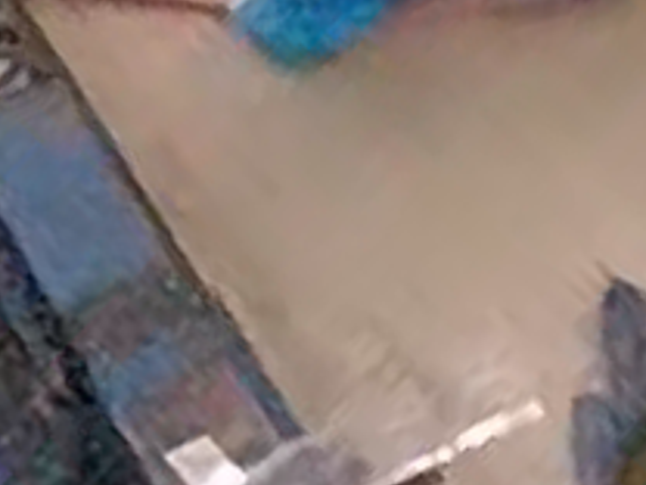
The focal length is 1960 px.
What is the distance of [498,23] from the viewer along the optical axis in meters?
0.721

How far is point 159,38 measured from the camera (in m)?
0.712

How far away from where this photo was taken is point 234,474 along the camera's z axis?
1.318 feet

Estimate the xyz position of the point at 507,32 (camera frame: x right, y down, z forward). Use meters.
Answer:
(0.068, -0.077, 0.720)

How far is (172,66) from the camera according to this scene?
70.8cm

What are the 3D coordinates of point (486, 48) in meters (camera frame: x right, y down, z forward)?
(0.060, -0.071, 0.718)

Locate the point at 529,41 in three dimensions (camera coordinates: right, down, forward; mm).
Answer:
(75, -73, 717)

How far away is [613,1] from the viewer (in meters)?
0.719

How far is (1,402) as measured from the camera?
0.530m

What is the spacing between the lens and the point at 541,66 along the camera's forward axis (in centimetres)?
71.3

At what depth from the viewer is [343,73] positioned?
2.350 feet

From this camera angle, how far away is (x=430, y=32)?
723 mm
